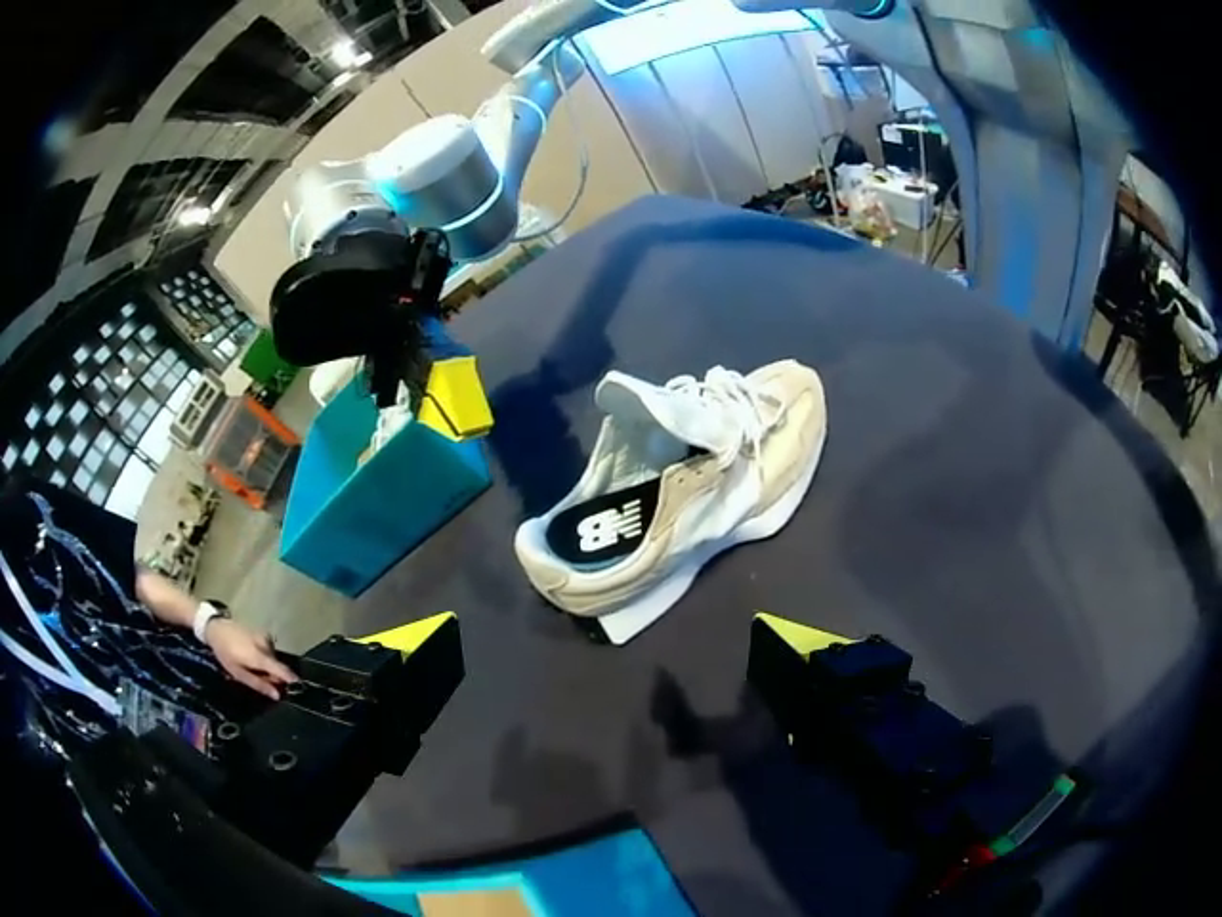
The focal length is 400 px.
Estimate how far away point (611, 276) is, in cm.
68.3
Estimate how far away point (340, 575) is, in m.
0.466
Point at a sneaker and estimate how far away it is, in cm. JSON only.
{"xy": [678, 488], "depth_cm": 24.2}
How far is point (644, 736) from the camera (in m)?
0.255
